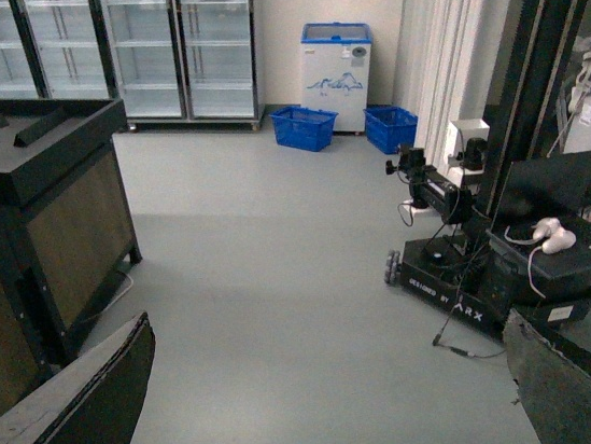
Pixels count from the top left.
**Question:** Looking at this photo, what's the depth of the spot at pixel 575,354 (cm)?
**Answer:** about 8 cm

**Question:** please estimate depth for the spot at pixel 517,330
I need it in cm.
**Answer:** about 10 cm

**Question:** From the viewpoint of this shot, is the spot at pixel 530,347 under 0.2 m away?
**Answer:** yes

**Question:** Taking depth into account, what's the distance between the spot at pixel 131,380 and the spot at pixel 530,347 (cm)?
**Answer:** about 8 cm

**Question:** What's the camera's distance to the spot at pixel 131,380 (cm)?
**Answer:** about 9 cm

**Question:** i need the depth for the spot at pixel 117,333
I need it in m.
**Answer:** about 0.09 m

